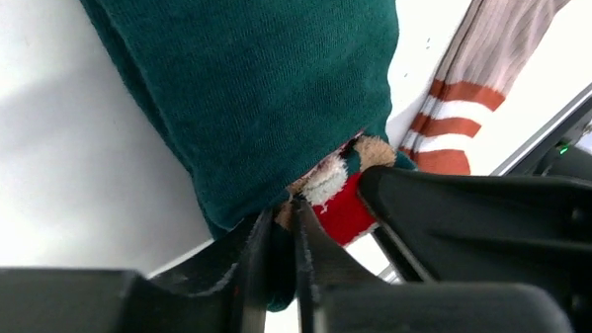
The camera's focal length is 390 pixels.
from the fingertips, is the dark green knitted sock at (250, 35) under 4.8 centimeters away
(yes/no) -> No.
